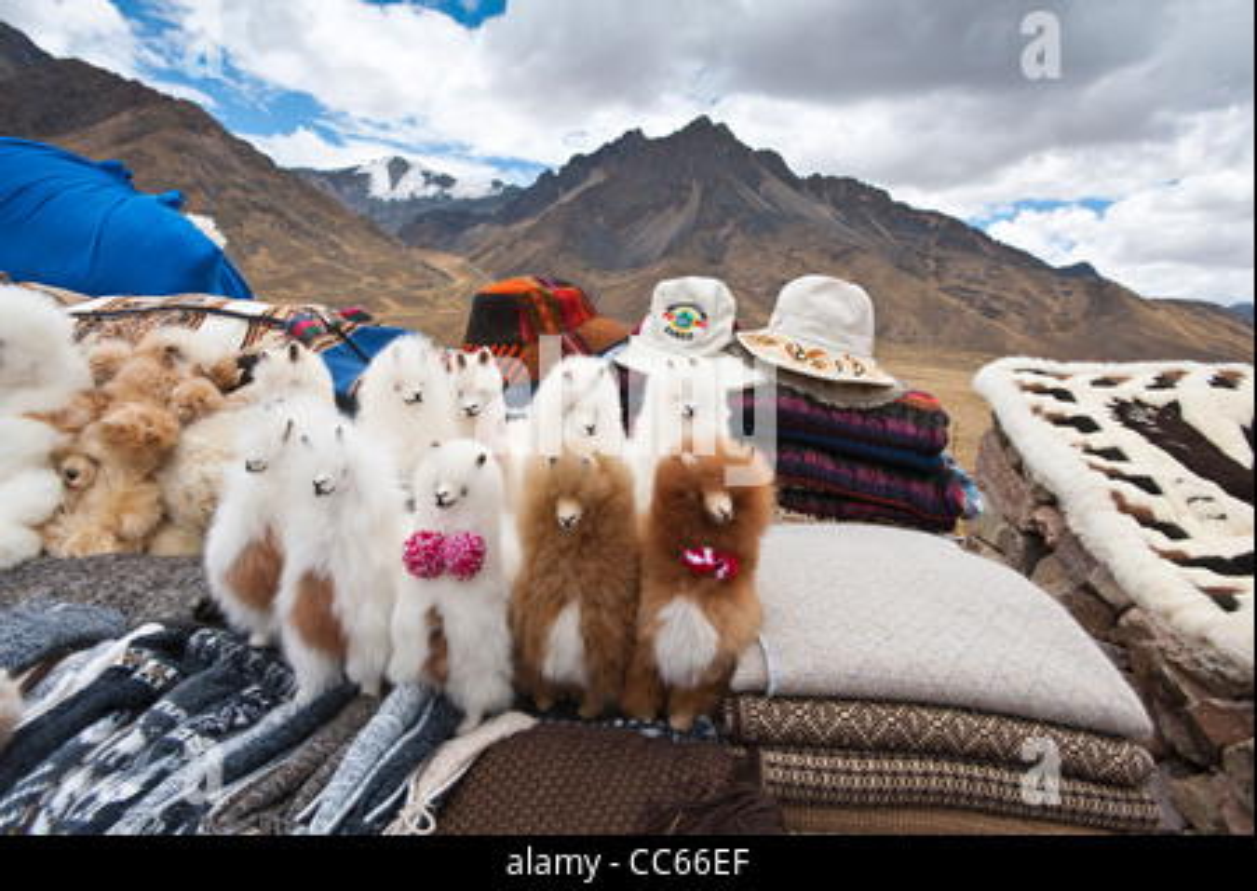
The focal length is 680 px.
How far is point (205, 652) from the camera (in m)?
0.762
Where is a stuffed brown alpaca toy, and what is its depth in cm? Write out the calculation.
Position in the image: (699, 579)
Edge pixels: (671, 724), (727, 439)
Apparent size = √((727 - 671)² + (724 - 439)²) = 290 px
Actual size ≈ 28.7 cm
Distance from the camera = focal length · actual size / apparent size = 680 · 28.7 / 290 = 67.3 cm
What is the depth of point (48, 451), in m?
0.989
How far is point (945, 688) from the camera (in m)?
0.697
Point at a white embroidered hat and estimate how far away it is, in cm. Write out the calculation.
Position in the image: (822, 333)
Edge pixels: (738, 333), (898, 381)
Apparent size = √((898 - 738)² + (381 - 333)²) = 167 px
Actual size ≈ 27.8 cm
Distance from the camera = focal length · actual size / apparent size = 680 · 27.8 / 167 = 113.2 cm
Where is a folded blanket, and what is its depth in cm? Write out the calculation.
Position in the image: (931, 733)
Edge pixels: (724, 710), (1155, 766)
Apparent size = √((1155 - 724)² + (766 - 710)²) = 435 px
Actual size ≈ 43.7 cm
Distance from the camera = focal length · actual size / apparent size = 680 · 43.7 / 435 = 68.3 cm
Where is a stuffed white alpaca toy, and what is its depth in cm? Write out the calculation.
Position in the image: (456, 582)
Edge pixels: (456, 439), (459, 733)
Apparent size = √((459 - 456)² + (733 - 439)²) = 294 px
Actual size ≈ 28.7 cm
Distance from the camera = focal length · actual size / apparent size = 680 · 28.7 / 294 = 66.4 cm
